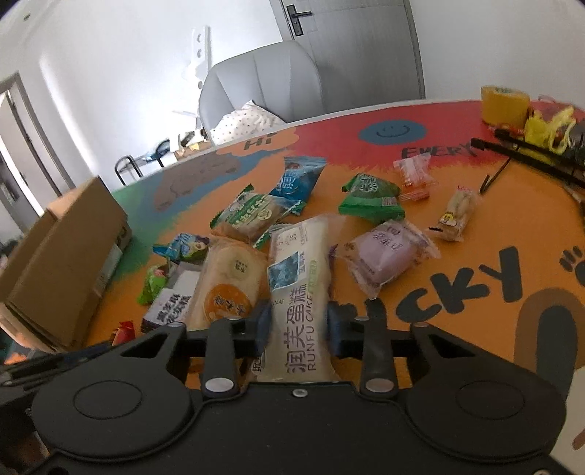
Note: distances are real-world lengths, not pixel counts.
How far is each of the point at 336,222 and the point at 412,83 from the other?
1.90m

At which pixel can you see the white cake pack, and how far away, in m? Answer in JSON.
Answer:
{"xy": [300, 292], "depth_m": 0.135}

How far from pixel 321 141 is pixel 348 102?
64.25 inches

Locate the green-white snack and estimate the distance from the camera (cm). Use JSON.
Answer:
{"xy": [256, 212], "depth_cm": 25.0}

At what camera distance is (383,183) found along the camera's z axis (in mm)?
213

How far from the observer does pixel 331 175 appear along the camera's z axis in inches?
11.96

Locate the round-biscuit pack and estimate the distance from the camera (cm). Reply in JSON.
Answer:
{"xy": [229, 281], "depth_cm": 16.0}

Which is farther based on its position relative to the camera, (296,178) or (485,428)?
(296,178)

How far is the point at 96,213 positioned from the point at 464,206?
0.38 metres

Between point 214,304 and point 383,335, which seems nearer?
point 383,335

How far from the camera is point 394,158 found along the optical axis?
0.979ft

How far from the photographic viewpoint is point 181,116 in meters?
1.56

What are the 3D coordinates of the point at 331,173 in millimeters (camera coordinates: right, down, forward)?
(36, -78, 307)

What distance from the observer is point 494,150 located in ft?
0.81

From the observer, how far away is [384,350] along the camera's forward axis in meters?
0.07

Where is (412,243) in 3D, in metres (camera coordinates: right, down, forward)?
(0.072, 0.002, 0.167)

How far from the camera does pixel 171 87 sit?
165.5cm

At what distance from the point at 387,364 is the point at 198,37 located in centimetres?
207.4

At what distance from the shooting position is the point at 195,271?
0.673 ft
